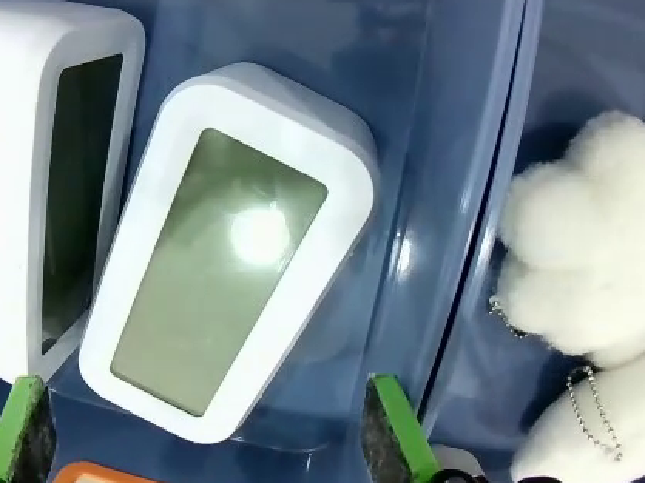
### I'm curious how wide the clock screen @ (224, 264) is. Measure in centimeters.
4.0

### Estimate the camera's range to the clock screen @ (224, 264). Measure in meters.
0.178

